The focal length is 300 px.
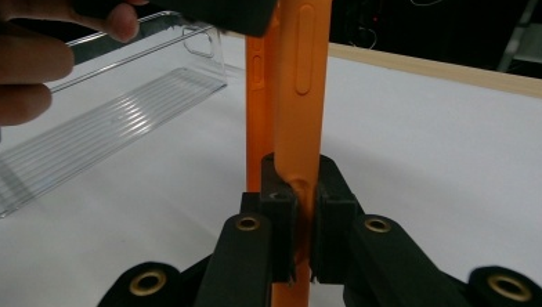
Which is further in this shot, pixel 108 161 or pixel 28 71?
pixel 108 161

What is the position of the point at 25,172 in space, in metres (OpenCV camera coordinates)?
(-0.218, 0.017, 0.261)

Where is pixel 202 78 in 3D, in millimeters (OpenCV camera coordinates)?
(-85, -94, 372)

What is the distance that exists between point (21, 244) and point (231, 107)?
20.9 centimetres

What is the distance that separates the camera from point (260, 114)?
0.396 ft

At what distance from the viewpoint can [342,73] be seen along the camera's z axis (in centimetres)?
36.0

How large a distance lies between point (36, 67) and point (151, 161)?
0.156 m

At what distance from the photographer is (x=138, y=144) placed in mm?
284

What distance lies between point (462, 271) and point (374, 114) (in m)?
0.162

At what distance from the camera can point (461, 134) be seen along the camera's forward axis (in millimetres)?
257

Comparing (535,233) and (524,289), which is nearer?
(524,289)

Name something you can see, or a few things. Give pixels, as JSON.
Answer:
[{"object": "clear tray", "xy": [111, 126]}]

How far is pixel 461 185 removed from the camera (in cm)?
21.4

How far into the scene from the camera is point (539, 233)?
181mm

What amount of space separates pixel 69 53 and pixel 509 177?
0.914 ft

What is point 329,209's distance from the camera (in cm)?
7.4

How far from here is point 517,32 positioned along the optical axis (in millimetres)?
1237

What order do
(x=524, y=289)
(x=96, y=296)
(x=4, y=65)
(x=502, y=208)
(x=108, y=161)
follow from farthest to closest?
(x=108, y=161)
(x=502, y=208)
(x=96, y=296)
(x=4, y=65)
(x=524, y=289)
